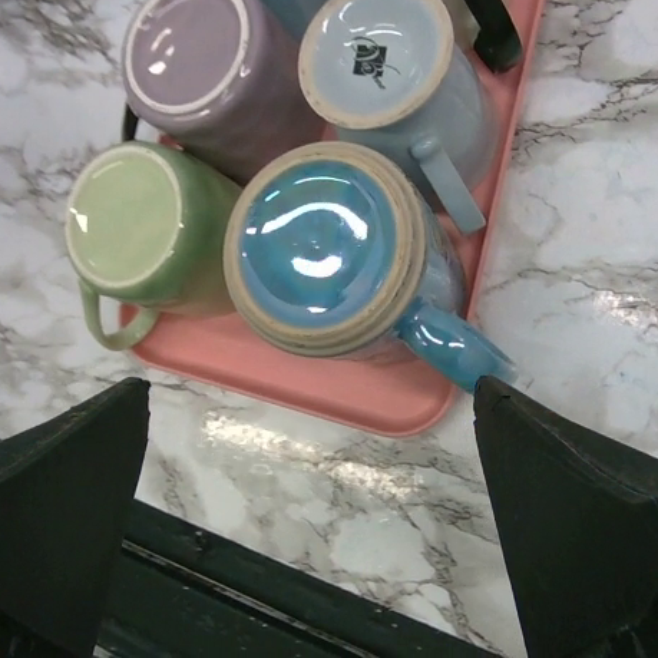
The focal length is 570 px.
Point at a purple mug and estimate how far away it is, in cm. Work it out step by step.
Pixel: (208, 59)
Endpoints: (160, 128), (282, 29)
Size in the image = sqrt((282 - 160)^2 + (128 - 29)^2) = 157 px
Real size: about 7.7 cm
Distance = focal length * real size / size in the image = 570 * 7.7 / 157 = 28.0 cm
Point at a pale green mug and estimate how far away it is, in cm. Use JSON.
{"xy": [148, 207], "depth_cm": 26.9}
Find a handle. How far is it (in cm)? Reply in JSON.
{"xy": [429, 152], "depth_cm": 24.5}
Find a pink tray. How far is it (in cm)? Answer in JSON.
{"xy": [403, 399], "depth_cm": 31.0}
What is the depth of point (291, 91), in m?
0.288
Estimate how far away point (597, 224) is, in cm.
28.8
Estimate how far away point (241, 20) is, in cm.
26.3
